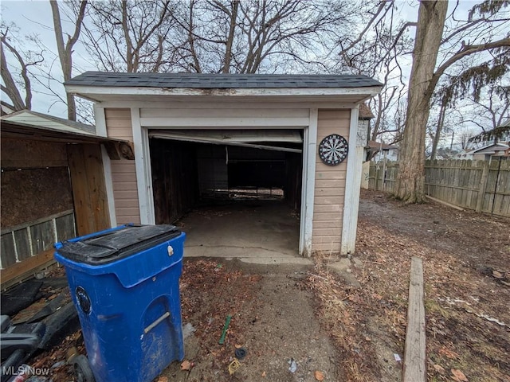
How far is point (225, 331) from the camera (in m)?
2.117
